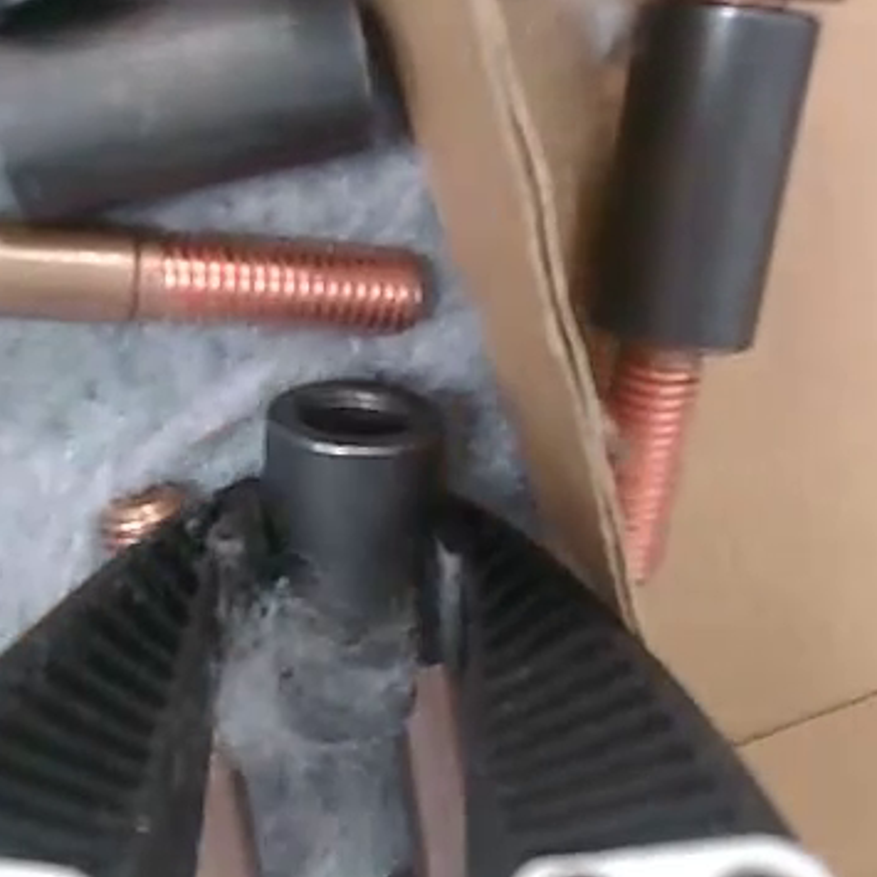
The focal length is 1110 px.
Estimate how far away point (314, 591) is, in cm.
11.7
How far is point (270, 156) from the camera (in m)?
0.117
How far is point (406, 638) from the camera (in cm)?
12.1
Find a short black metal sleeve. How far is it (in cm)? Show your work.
Pixel: (720, 70)
Endpoints: (673, 347), (731, 7)
Apparent span = sqrt((731 - 673)**2 + (347 - 7)**2) = 345 px
Real span ~ 3.8 cm
Depth = focal length * real span / apparent span = 1110 * 3.8 / 345 = 12.2 cm
